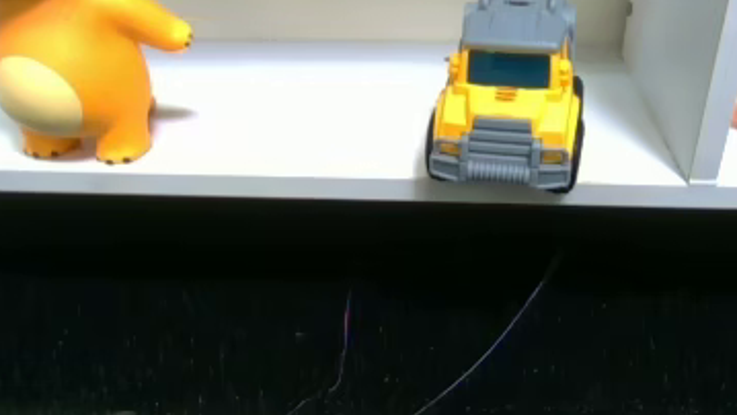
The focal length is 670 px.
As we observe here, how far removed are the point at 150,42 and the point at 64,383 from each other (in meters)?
0.168

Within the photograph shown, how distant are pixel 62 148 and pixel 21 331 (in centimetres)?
11.1

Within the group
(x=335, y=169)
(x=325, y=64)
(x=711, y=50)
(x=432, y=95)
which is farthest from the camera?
(x=325, y=64)

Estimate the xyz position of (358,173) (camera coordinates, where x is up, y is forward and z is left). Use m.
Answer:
(0.015, 0.303, 0.004)

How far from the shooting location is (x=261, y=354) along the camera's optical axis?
34.2 cm

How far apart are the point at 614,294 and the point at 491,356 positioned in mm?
89

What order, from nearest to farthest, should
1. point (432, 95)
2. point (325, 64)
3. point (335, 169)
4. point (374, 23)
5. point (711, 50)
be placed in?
point (711, 50) → point (335, 169) → point (432, 95) → point (325, 64) → point (374, 23)

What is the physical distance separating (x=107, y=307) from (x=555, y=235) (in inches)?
10.65

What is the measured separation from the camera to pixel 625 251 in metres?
0.399

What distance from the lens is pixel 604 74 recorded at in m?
0.400

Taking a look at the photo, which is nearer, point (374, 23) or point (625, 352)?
point (625, 352)

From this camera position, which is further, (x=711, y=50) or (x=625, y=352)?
(x=625, y=352)

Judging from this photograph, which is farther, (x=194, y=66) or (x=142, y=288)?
(x=194, y=66)

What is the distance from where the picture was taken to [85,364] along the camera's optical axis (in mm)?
343

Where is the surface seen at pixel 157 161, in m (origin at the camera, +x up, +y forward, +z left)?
(0.021, 0.327, 0.099)

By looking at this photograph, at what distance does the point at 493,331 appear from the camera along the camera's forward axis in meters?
0.344

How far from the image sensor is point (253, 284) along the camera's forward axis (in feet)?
1.296

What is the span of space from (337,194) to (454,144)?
69 mm

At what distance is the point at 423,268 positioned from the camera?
1.304 feet

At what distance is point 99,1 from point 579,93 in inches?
8.19

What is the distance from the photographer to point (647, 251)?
0.398 meters

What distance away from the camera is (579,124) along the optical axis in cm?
26.7

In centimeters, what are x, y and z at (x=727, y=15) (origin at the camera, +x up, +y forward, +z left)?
(7.4, 24.8, -13.8)
